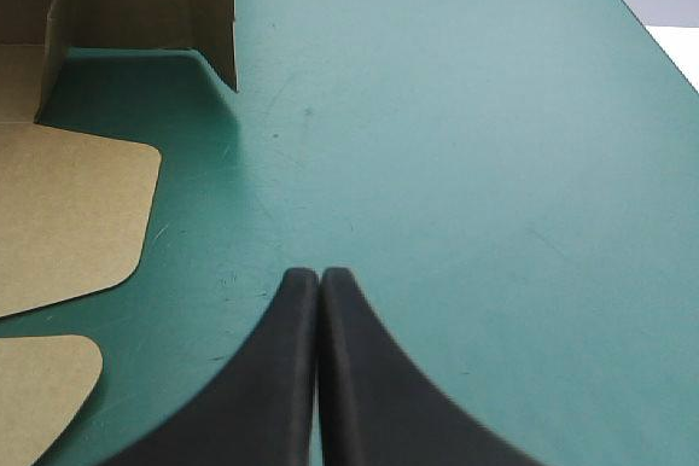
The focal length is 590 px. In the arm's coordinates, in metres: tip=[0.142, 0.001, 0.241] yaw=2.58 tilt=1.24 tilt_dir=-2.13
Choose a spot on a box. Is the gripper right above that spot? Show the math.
Box: at (23, 205)
Spot straight below the gripper: below the image
Gap right in the image ≈ -0.176 m
Gap up in the image ≈ 0.186 m
Image right, in the arm's axes = (cos(yaw), sin(yaw)) = (cos(2.58), sin(2.58)) = (-0.846, 0.533)
Image up, in the arm's axes = (-sin(yaw), cos(yaw)) = (-0.533, -0.846)
Move = gap right × image right + gap up × image up = -0.176 × (-0.846, 0.533) + 0.186 × (-0.533, -0.846) = (0.050, -0.251) m
Target = tip + move = (0.142, 0.001) + (0.050, -0.251) = (0.192, -0.250) m
Distance to move = √(0.050² + (-0.251)²) = 0.256 m
Lined up (within 0.02 m)? 0.256 ≥ 0.02, so no
